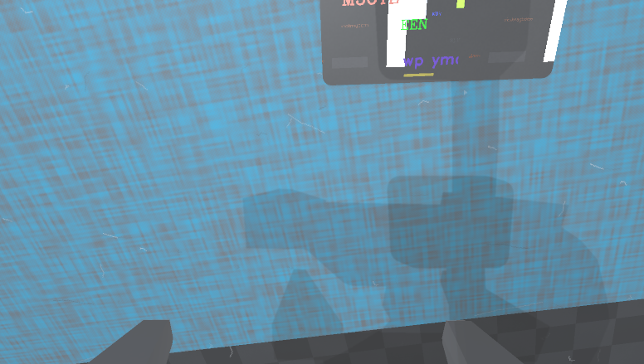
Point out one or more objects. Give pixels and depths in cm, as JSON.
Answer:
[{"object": "card", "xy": [439, 30], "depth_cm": 15.3}]

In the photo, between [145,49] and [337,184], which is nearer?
[145,49]

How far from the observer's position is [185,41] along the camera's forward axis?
0.16 metres

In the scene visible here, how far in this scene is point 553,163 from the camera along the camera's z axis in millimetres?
178

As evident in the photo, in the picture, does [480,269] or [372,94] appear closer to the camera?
[372,94]

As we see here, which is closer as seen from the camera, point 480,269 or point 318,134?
point 318,134

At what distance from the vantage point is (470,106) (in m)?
0.17

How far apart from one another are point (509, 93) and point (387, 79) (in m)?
0.05

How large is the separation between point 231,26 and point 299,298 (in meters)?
0.13

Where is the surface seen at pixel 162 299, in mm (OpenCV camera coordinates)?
(-81, 60, 217)

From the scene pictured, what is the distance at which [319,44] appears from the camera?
15.7 centimetres

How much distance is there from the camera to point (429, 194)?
0.19 metres

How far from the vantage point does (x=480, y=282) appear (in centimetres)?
20.9

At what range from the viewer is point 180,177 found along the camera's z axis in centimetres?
18.4

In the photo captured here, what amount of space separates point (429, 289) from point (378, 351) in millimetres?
51

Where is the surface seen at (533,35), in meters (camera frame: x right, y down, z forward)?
(0.076, -0.053, 0.154)

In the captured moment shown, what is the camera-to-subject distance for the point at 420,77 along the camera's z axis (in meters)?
0.16
